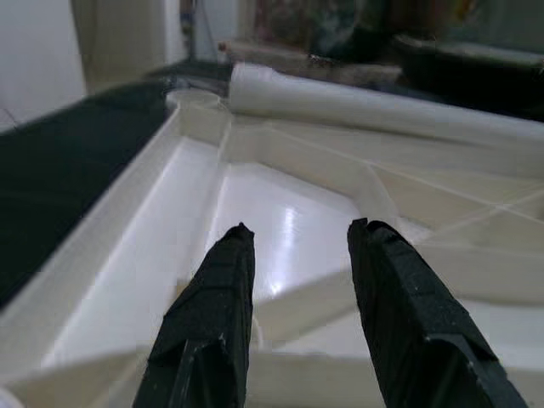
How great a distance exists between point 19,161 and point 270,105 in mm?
210

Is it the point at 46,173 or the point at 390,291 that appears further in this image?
the point at 46,173

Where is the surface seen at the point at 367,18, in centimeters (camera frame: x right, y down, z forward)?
(27.5, -51.2, 97.2)

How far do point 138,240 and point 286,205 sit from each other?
101 mm

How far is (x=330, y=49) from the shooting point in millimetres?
986

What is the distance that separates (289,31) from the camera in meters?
0.960

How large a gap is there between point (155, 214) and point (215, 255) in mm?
163

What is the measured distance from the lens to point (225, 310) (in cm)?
6.5

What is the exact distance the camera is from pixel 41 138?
1.002 ft

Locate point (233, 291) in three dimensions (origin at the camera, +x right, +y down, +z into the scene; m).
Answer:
(-0.008, 0.019, 0.070)

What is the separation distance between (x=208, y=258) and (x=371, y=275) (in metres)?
0.039

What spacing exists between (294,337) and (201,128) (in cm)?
24.2

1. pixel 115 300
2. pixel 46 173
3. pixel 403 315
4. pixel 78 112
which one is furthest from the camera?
pixel 78 112

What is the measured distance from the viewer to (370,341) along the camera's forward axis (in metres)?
0.082

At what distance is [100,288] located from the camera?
17.2cm

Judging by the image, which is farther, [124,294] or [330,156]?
[330,156]

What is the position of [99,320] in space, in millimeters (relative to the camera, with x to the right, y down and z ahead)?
(-79, 56, 154)

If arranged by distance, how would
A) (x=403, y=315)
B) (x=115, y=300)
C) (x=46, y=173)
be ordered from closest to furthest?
(x=403, y=315) < (x=115, y=300) < (x=46, y=173)

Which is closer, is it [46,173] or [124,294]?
[124,294]

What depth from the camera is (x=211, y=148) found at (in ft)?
1.073

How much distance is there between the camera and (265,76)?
0.309 meters

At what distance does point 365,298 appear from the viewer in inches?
3.38
